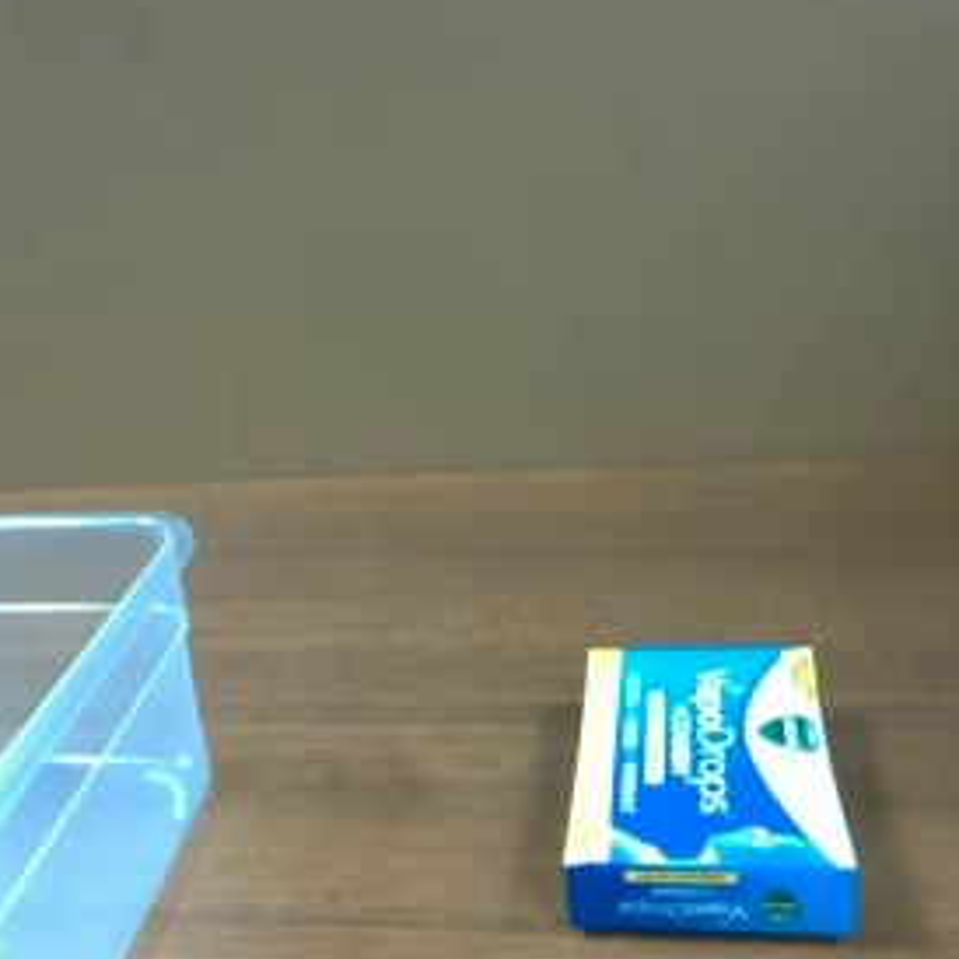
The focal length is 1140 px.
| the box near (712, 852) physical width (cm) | 7.8 |
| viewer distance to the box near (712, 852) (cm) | 31.8 |
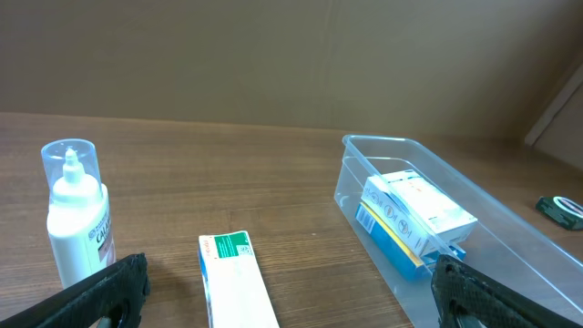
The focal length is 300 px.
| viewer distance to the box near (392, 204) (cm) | 33.2 |
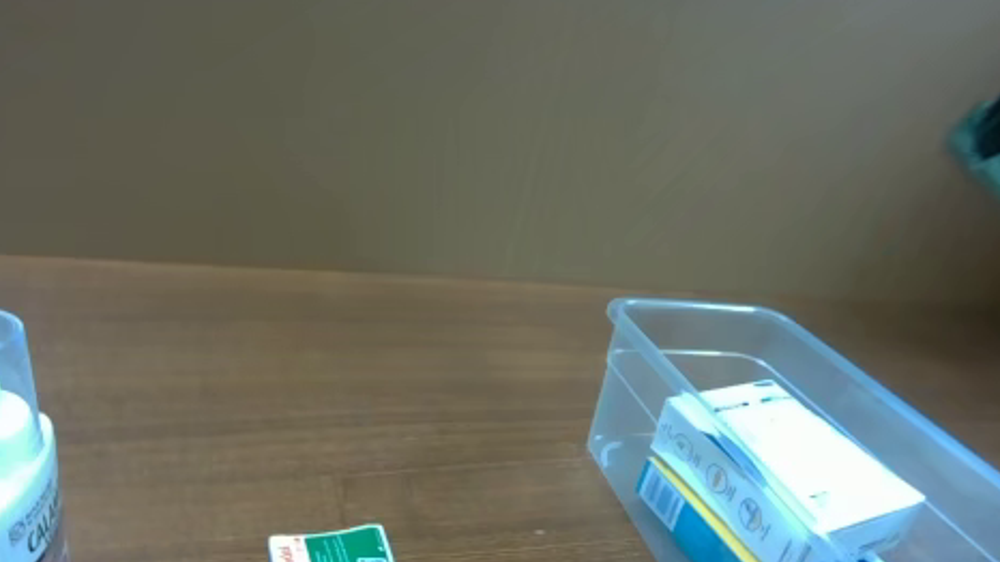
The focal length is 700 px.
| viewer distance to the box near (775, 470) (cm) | 33.1 |
